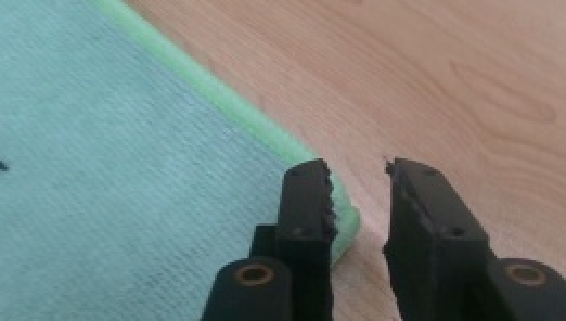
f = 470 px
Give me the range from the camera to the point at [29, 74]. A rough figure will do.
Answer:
16 centimetres
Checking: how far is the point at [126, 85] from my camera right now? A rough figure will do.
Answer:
15 centimetres
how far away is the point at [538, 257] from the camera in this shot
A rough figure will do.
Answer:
13 centimetres
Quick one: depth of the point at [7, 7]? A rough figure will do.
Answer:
17 centimetres
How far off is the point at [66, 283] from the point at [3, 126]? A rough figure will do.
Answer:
6 centimetres
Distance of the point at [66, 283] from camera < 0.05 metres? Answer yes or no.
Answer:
No
